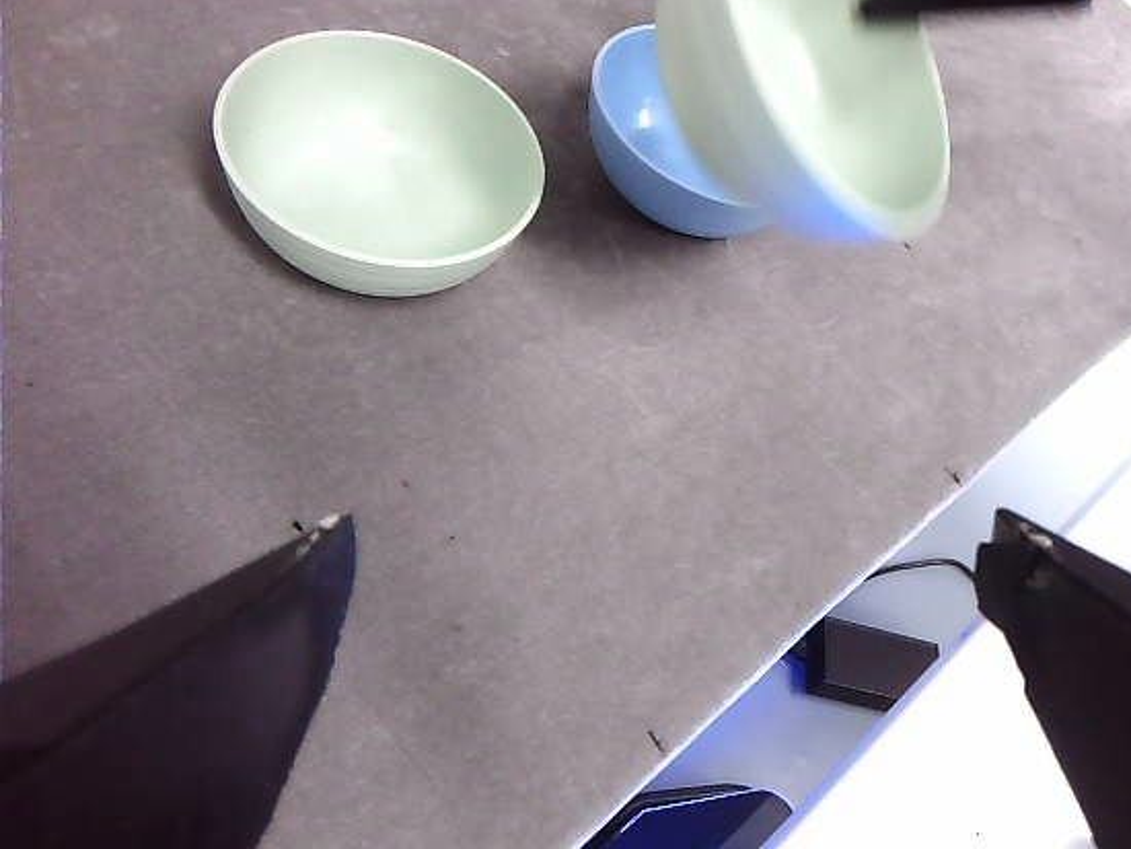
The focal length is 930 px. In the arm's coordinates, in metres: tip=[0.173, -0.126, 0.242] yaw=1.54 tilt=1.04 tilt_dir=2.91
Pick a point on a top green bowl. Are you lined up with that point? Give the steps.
Top green bowl: at (811, 107)
Where the gripper would land if it went straight down: (441, 844)
Offset right in the picture ~ 0.112 m
Offset up in the picture ~ 0.295 m
Picture right, in the arm's axes = (cos(yaw), sin(yaw)) = (cos(1.54), sin(1.54)) = (0.031, 1.000)
Picture up, in the arm's axes = (-sin(yaw), cos(yaw)) = (-1.000, 0.031)
Move = offset right * picture right + offset up * picture up = 0.112 * (0.031, 1.000) + 0.295 * (-1.000, 0.031) = (-0.292, 0.121) m
Goal = tip + move = (0.173, -0.126) + (-0.292, 0.121) = (-0.119, -0.005) m
Length of the move = sqrt((-0.292)**2 + 0.121**2) = 0.316 m
Lined up (within 0.02 m)? 0.316 >= 0.02, so no
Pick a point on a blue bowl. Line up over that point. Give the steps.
Blue bowl: at (654, 192)
Where the gripper would land if it went straight down: (441, 844)
Offset right in the picture ~ 0.058 m
Offset up in the picture ~ 0.292 m
Picture right, in the arm's axes = (cos(yaw), sin(yaw)) = (cos(1.54), sin(1.54)) = (0.031, 1.000)
Picture up, in the arm's axes = (-sin(yaw), cos(yaw)) = (-1.000, 0.031)
Move = offset right * picture right + offset up * picture up = 0.058 * (0.031, 1.000) + 0.292 * (-1.000, 0.031) = (-0.290, 0.067) m
Goal = tip + move = (0.173, -0.126) + (-0.290, 0.067) = (-0.117, -0.059) m
Length of the move = sqrt((-0.290)**2 + 0.067**2) = 0.298 m
Lined up before moving (within 0.02 m)? 0.298 >= 0.02, so no
